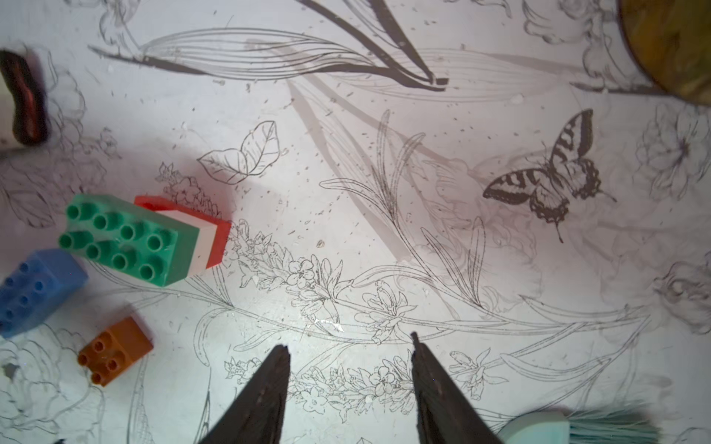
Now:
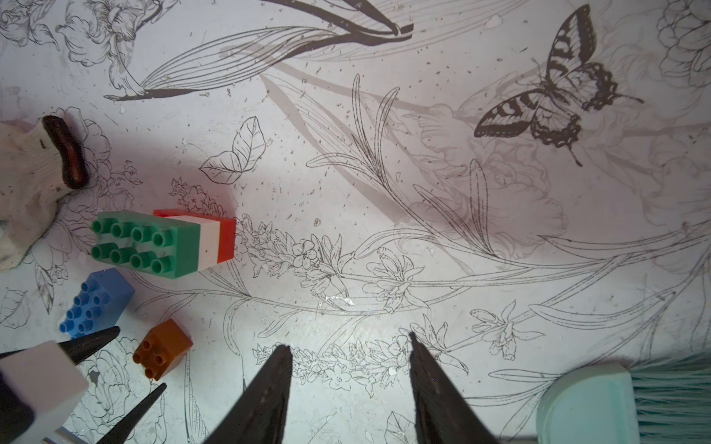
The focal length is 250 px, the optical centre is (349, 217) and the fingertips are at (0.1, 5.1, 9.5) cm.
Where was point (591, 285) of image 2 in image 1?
[551, 344]
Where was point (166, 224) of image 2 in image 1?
[164, 225]
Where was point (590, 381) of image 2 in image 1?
[539, 426]
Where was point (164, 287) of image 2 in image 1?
[128, 280]
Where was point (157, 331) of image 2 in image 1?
[114, 331]
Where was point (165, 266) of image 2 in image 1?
[156, 272]
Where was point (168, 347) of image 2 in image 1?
[125, 351]
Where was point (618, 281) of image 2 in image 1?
[572, 343]
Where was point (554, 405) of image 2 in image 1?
out of view
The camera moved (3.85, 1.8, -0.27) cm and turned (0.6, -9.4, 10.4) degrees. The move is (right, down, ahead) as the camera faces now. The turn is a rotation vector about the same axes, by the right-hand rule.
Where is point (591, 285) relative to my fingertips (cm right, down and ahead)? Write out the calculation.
Match in image 1: (551, 344)
Lens distortion: small
Without the rotation = (551, 344) rotated by (-0.6, 9.4, -10.4) degrees = (657, 321)
Shift in x = 657 - 591 = 66 px
Pixels from centre = 657 - 349 = 308 px
Depth = (focal length · move right - pixels from centre · move ahead) / shift = (250 · 3.85 - 308 · (-0.27)) / 66 = (962.5 - (-83.16)) / 66 = 1045.66 / 66 = 15.8 cm
Right of the camera ≈ 15.3 cm
Down from the camera ≈ 4.1 cm
Offset = (right, down, depth) - fingertips = (15.3, 4.1, 15.8) - (0.1, 5.1, 9.5) = (15.2, -1.0, 6.3) cm
Between the fingers? no
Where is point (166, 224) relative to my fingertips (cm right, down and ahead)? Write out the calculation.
Match in image 1: (164, 225)
Lens distortion: small
Without the rotation = (164, 225) rotated by (-0.6, 9.4, -10.4) degrees = (225, 253)
Shift in x = 225 - 166 = 59 px
Pixels from centre = 225 - 349 = -124 px
Depth = (focal length · move right - pixels from centre · move ahead) / shift = (250 · 3.85 - (-124) · (-0.27)) / 59 = (962.5 - 33.48) / 59 = 929.02 / 59 = 15.7 cm
Right of the camera = (x - centre x) · depth / focal length = (166 - 349) · 15.7 / 250 = -11.5 cm
Down from the camera = (y - centre y) · depth / focal length = (224 - 217) · 15.7 / 250 = 0.4 cm
Offset = (right, down, depth) - fingertips = (-11.5, 0.4, 15.7) - (0.1, 5.1, 9.5) = (-11.6, -4.7, 6.2) cm
Between the fingers? no
